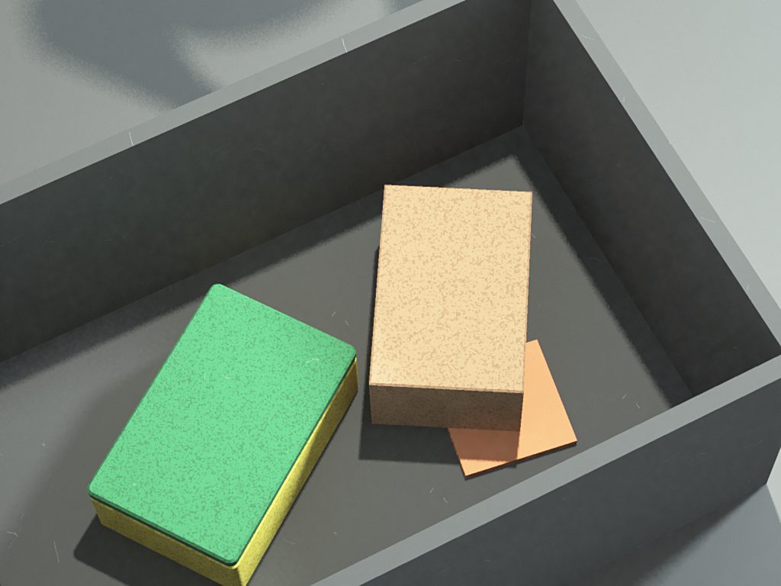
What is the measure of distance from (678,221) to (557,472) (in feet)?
0.393

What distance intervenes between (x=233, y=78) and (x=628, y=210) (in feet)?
0.672

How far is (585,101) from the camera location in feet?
2.679

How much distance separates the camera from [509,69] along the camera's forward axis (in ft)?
2.832

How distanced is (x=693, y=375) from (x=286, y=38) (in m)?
0.246

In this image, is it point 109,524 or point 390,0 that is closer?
point 109,524

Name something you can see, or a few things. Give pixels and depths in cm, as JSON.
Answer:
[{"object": "box", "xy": [451, 308], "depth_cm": 82.3}]

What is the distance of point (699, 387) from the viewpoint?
839 mm

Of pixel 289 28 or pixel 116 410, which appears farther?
pixel 289 28

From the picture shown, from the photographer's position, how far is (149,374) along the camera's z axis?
0.861 m

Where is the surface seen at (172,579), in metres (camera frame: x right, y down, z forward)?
(-0.086, 0.114, 0.821)

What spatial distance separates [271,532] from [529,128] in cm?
21.6

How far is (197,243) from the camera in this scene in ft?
2.823

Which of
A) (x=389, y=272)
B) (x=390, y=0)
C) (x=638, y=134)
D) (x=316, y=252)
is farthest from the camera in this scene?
(x=390, y=0)

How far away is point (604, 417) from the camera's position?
84.8cm

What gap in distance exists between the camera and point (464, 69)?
2.772ft

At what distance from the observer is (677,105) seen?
3.008 feet

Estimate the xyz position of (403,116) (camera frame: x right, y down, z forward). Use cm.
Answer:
(0.6, -7.3, 85.3)
